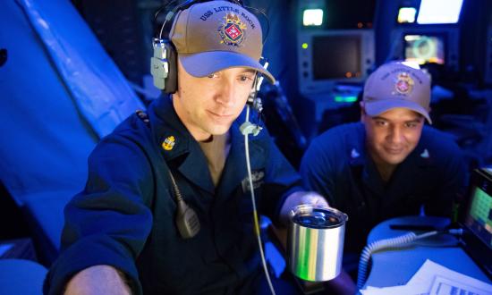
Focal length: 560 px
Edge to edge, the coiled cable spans 2.1 centimetres.
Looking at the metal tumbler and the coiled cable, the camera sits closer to the metal tumbler.
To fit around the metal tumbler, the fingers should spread 9.6 centimetres.
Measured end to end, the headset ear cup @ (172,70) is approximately 9.6 centimetres.
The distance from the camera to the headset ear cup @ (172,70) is 106.7 centimetres.
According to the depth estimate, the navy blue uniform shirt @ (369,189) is 140.6 centimetres from the camera.
